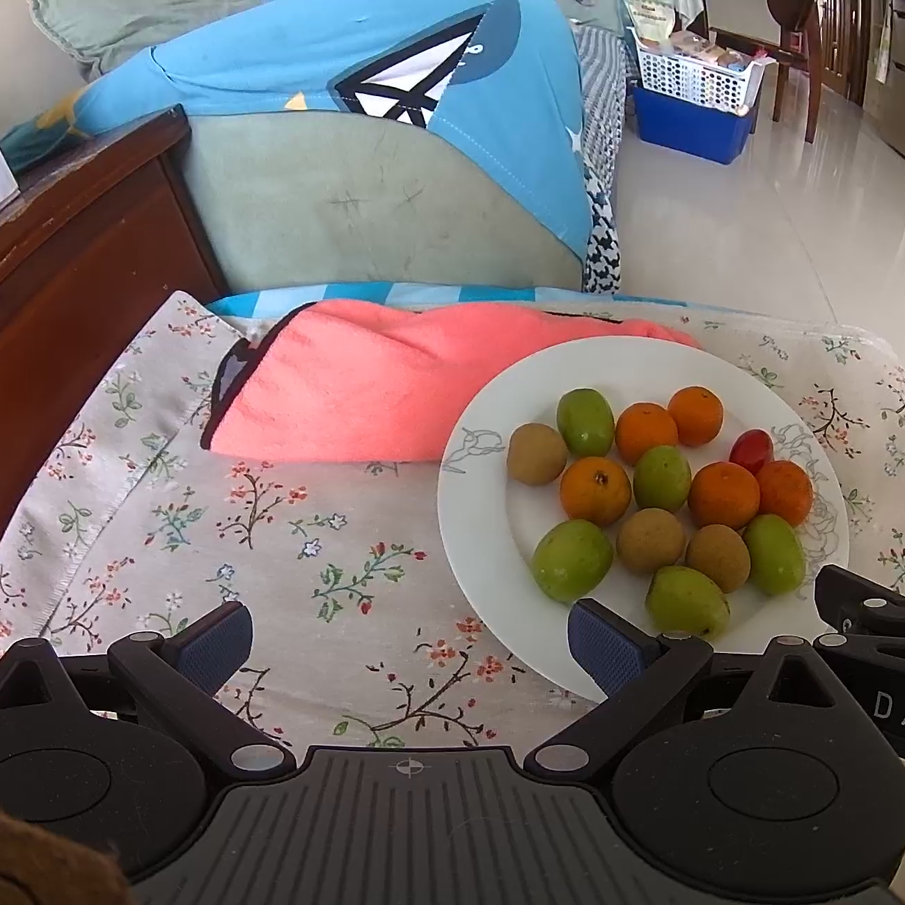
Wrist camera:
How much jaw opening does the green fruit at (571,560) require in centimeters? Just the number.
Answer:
3.3
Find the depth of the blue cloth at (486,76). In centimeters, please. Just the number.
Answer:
24.4
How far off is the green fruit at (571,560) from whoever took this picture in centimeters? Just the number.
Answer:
19.2
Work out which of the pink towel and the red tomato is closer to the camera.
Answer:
red tomato
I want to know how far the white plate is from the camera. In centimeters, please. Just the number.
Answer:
22.9
